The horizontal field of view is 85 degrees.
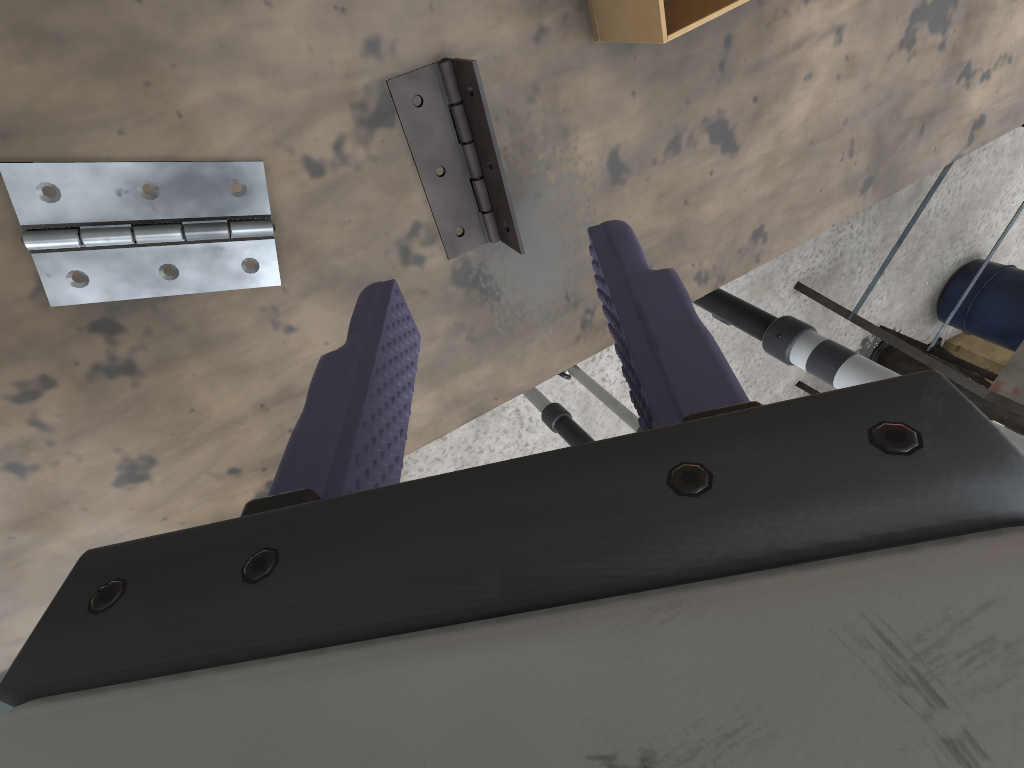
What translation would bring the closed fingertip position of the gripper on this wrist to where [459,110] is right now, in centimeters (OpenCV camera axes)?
(-1.7, -8.1, 6.9)

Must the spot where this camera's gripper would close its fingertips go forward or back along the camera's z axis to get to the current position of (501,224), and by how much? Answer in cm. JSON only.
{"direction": "forward", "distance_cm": 9.4}

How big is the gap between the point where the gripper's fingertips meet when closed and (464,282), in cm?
11.7

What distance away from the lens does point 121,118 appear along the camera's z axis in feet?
0.59

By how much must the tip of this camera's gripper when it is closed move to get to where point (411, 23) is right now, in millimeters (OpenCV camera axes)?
(-33, -104, 52)

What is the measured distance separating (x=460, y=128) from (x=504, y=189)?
0.03 metres

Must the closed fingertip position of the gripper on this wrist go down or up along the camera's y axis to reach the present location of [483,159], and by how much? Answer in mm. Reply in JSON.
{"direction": "up", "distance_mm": 65}

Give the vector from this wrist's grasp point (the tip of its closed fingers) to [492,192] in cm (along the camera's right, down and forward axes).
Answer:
(-0.5, -5.4, 8.5)

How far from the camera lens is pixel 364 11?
19.5 cm

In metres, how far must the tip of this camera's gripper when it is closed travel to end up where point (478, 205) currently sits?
0.11

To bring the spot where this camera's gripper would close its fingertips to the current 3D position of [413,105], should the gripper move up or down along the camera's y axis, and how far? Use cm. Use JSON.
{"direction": "up", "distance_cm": 8.1}

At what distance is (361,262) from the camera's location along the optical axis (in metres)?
0.24

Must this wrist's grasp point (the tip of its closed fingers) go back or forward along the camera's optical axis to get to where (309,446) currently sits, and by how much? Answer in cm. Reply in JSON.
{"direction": "back", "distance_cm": 4.9}

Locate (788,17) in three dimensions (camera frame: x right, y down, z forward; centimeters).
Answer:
(13.6, -18.0, 27.4)

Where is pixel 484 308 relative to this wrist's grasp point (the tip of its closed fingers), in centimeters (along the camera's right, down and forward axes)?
(-1.0, -1.1, 12.6)

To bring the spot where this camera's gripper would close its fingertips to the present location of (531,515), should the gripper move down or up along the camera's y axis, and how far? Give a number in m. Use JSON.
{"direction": "down", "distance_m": 0.041}

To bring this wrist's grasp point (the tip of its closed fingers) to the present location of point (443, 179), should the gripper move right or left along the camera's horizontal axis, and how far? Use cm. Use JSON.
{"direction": "left", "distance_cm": 2.5}

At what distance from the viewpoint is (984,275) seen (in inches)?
86.26

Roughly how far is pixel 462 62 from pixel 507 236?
69 millimetres

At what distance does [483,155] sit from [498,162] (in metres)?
0.01
